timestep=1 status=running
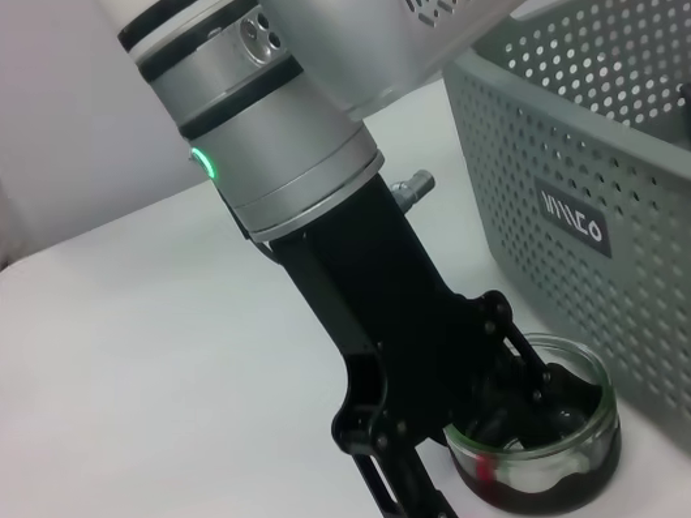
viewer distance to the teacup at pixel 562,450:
313 millimeters.
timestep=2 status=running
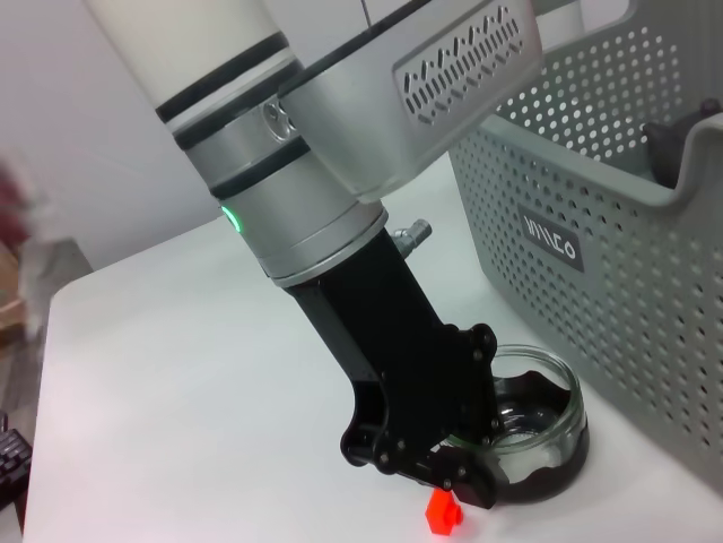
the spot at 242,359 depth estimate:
520 millimeters.
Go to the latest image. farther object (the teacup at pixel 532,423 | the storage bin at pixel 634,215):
The teacup.
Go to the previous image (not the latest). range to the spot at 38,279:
695 millimeters.
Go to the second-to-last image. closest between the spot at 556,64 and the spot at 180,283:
The spot at 556,64.
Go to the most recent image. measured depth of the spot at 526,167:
323 millimeters.
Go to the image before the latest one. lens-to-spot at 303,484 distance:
397 millimeters.
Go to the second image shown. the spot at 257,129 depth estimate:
245 millimeters.
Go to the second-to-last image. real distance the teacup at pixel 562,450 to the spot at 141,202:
584 millimeters.
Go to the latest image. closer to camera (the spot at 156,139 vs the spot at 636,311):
The spot at 636,311.
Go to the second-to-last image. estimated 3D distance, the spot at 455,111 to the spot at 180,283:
280 millimeters.
